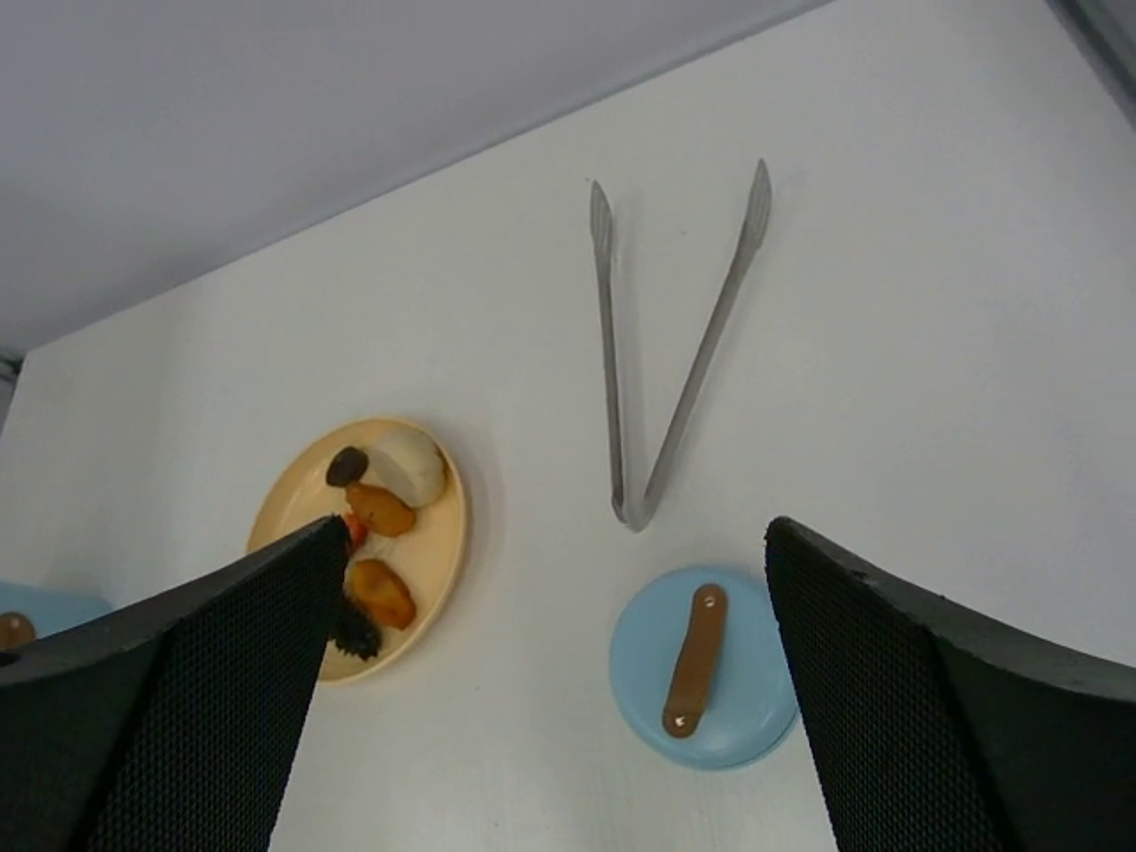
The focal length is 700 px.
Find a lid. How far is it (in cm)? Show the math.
Location: (748, 714)
Opposite edges: (673, 573), (723, 767)
Size in the image = √((723 - 673)² + (767 - 573)²) = 200 px
Actual size ≈ 10.5 cm
Depth = focal length · actual size / size in the image = 700 · 10.5 / 200 = 36.8 cm
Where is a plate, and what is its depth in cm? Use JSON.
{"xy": [428, 558], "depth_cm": 49.3}
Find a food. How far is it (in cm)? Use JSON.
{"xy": [380, 510], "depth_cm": 49.9}
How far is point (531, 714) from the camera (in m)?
0.42
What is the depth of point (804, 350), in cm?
44.6
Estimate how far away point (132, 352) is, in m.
0.77
